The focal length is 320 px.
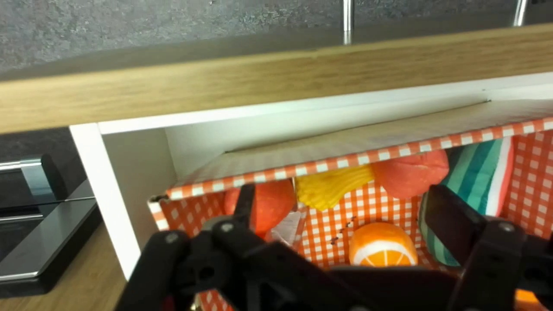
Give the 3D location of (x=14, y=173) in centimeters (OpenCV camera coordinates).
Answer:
(-32.7, 2.2, 39.4)

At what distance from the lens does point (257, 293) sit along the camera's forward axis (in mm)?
98

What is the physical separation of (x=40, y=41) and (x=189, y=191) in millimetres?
1018

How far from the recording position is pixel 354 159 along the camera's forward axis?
157mm

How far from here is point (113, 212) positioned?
0.174 m

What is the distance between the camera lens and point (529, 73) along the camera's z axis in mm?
115

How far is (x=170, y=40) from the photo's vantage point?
2.994 ft

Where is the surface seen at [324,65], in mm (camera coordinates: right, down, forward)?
(16, -31, 108)

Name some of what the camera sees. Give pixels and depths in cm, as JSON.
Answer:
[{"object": "toy orange", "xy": [382, 241], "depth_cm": 26.1}]

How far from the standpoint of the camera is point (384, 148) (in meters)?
0.160

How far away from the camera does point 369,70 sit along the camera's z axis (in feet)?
0.361

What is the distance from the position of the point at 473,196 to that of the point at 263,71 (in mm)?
196

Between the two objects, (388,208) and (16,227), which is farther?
(16,227)

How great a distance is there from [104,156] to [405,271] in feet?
0.484

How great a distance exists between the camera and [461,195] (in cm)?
23.0

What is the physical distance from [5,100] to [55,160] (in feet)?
1.180

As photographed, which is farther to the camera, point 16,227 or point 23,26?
point 23,26

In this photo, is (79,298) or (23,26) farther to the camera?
(23,26)
